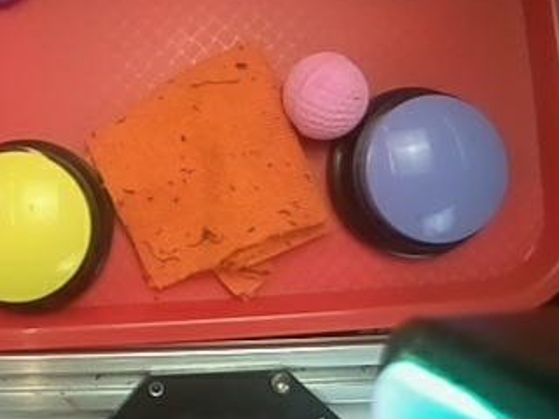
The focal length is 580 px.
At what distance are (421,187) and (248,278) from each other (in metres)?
0.09

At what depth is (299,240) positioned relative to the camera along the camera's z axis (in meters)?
0.29

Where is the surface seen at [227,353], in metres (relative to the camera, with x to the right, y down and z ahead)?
(-0.026, 0.074, 0.299)

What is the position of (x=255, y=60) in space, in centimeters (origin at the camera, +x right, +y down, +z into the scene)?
(-1.1, -7.6, 29.5)

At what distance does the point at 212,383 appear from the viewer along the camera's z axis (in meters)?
0.29

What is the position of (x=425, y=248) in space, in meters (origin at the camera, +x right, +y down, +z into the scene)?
(0.071, 0.019, 0.298)

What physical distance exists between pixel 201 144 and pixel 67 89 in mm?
78

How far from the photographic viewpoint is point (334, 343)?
0.31 m

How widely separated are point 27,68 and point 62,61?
19 millimetres

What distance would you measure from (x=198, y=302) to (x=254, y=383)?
0.05 m

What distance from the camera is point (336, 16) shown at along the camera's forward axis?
0.32 m

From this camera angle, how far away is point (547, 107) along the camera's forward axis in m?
0.33

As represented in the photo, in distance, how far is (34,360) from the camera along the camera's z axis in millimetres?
285

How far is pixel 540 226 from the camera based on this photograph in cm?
33.3

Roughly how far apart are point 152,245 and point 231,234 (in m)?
0.04

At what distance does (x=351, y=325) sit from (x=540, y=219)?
120 millimetres

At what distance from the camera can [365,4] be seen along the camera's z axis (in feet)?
1.05

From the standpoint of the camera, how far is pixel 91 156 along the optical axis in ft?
0.95
